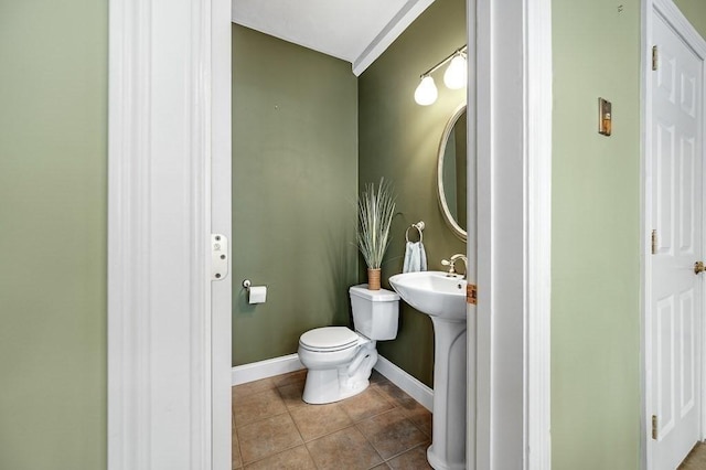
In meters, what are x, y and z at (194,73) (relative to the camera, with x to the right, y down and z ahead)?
(-0.24, -0.24, 0.44)

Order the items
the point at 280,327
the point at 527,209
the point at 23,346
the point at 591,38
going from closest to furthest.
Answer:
the point at 23,346 → the point at 527,209 → the point at 591,38 → the point at 280,327

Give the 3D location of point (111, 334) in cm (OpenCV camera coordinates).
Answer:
(-33, 14, 39)

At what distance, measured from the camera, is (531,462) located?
72 centimetres

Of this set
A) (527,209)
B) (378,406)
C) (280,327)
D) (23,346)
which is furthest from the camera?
(280,327)

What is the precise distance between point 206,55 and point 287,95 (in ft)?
6.60

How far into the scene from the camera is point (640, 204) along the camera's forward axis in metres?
1.12

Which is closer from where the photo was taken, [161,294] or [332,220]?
[161,294]

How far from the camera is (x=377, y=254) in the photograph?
2148 mm

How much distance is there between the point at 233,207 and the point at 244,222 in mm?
127

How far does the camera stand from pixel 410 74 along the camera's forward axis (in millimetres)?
1987

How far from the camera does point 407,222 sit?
6.72 feet

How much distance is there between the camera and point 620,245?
104 cm

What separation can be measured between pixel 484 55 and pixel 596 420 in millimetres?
1190

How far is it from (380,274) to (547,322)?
1.41 metres

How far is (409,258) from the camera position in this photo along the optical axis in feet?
6.18

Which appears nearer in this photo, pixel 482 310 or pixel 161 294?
pixel 161 294

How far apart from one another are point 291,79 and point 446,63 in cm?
120

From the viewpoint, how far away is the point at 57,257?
0.37m

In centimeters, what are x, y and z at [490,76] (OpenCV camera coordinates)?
(37, -42, 77)

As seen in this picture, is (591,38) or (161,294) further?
(591,38)

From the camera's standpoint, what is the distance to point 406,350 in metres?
2.01

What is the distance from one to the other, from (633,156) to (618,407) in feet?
3.02
